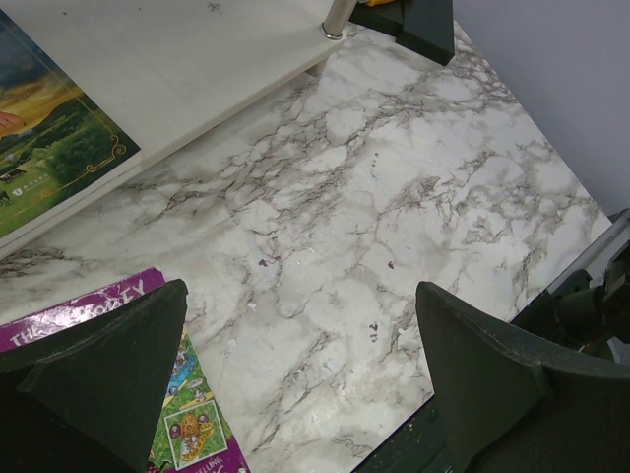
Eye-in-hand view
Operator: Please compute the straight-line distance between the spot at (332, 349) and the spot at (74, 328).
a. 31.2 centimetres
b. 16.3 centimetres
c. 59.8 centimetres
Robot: a
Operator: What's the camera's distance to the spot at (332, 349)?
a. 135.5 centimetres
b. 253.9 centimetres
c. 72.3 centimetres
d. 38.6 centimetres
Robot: d
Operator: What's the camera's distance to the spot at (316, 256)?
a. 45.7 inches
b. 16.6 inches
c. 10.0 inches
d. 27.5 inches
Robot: b
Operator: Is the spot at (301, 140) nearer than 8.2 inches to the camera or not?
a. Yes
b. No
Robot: b
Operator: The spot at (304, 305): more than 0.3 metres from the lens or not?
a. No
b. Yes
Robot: b
